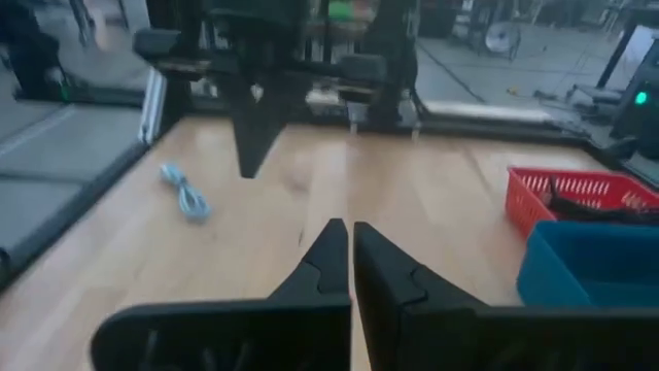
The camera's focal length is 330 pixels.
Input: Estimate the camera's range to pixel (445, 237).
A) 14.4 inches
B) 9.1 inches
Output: A)
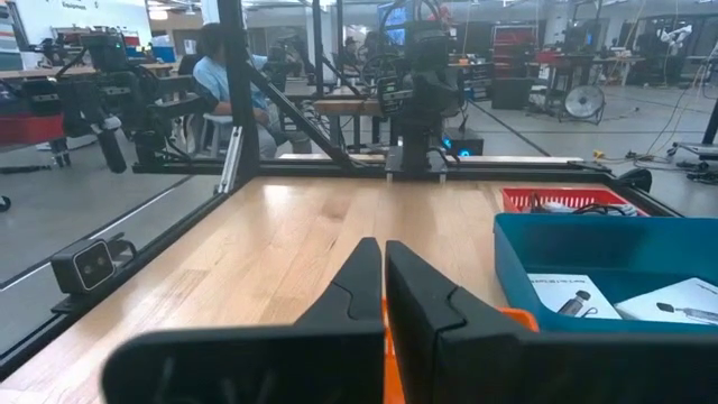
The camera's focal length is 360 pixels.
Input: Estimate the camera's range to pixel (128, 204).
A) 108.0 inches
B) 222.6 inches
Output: A)
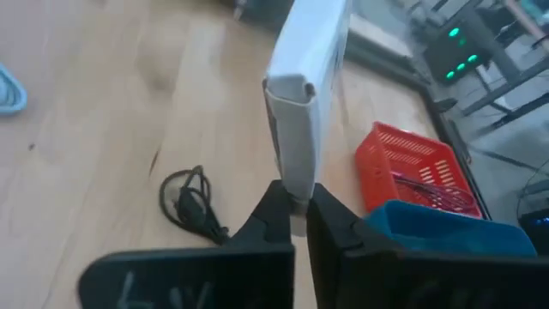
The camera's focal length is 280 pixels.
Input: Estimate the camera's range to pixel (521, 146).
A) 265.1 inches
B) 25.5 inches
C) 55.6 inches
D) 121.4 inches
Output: D)
